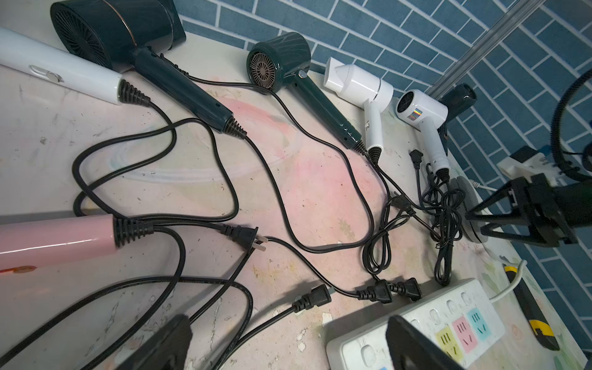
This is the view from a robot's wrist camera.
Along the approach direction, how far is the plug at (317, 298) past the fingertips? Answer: around 89 millimeters
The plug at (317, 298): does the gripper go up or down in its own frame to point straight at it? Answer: down
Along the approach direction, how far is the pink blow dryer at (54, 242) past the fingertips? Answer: around 59 millimeters
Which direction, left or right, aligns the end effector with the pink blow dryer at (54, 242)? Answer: left
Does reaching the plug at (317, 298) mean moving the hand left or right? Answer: right
